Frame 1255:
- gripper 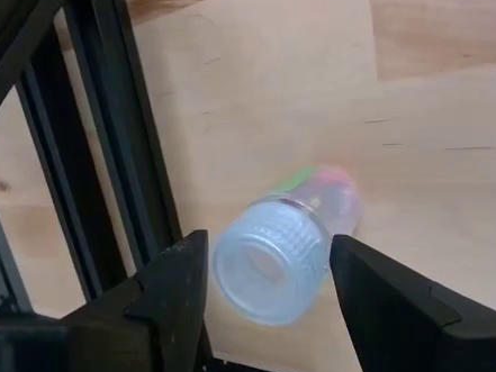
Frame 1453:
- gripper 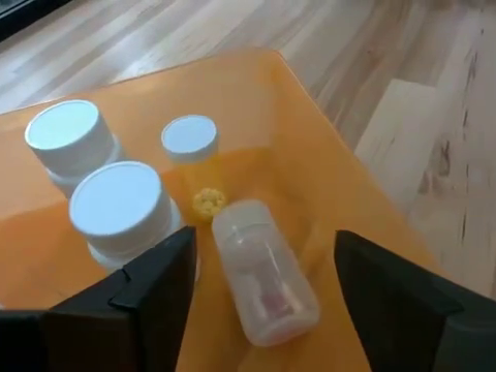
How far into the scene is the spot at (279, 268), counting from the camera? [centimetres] 16.1 centimeters
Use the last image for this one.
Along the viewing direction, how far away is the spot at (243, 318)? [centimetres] 15.2 centimeters
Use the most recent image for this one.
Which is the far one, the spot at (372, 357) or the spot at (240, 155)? the spot at (240, 155)
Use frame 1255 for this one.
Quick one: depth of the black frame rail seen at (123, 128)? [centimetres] 17.2 centimeters
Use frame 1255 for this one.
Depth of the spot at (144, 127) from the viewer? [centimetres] 17.9 centimeters
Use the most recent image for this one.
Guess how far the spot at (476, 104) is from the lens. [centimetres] 25.9 centimeters
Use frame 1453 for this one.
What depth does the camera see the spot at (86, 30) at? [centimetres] 39.8 centimeters
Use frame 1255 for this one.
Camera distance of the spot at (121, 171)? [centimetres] 18.2 centimeters
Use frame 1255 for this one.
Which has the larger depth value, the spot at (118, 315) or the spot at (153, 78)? the spot at (153, 78)
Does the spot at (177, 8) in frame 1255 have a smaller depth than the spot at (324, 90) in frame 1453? yes
